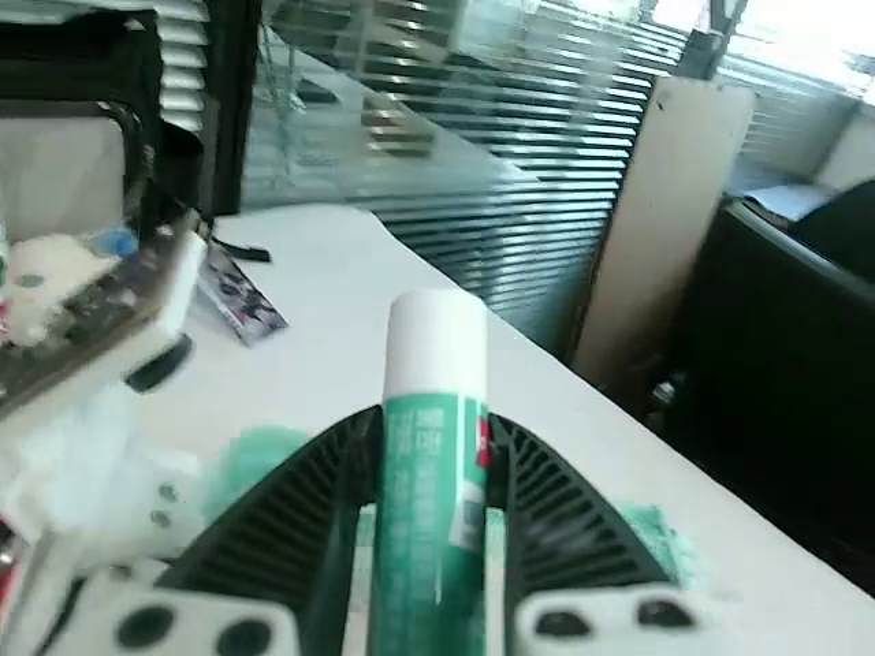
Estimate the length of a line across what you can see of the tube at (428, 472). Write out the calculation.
Real span ≈ 2.1 cm
Edge pixels: (380, 471), (485, 474)
Apparent span = √((485 - 380)² + (474 - 471)²) = 105 px
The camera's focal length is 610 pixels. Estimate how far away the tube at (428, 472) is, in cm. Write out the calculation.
Depth = focal length · real span / apparent span = 610 · 2.1 / 105 = 12.2 cm
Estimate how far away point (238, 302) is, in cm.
51.7
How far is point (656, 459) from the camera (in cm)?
50.4
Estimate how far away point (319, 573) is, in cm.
8.6
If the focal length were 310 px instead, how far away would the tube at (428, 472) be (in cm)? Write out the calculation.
Depth = focal length · real span / apparent span = 310 · 2.1 / 105 = 6.2 cm
